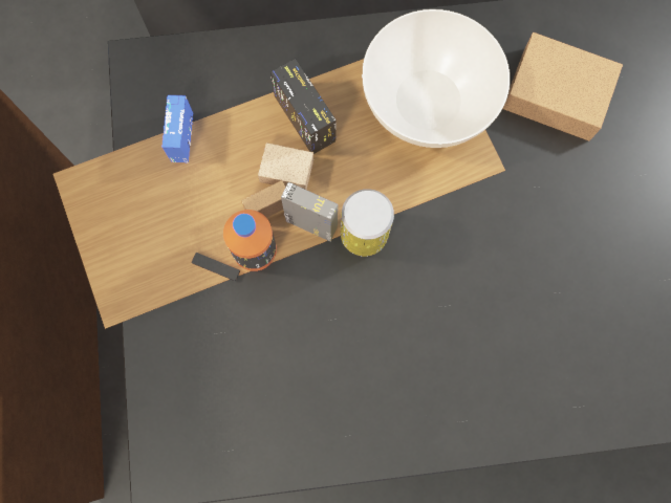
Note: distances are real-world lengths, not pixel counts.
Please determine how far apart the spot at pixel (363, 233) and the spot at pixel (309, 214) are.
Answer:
3.2 inches
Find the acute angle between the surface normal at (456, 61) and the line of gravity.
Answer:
42°
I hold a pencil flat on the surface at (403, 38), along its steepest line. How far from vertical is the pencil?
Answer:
32°
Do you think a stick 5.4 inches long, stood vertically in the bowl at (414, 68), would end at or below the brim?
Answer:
no
